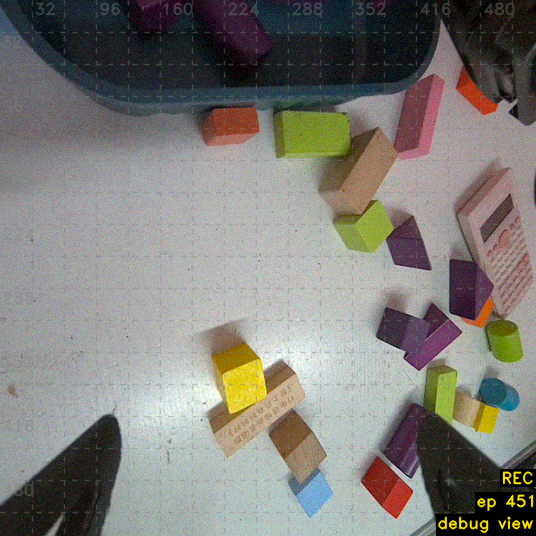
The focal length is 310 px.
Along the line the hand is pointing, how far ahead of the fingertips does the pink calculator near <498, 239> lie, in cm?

24.3

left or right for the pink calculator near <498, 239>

right

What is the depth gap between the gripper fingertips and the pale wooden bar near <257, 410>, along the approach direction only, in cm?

9.8

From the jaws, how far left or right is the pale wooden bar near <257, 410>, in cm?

0.8 left

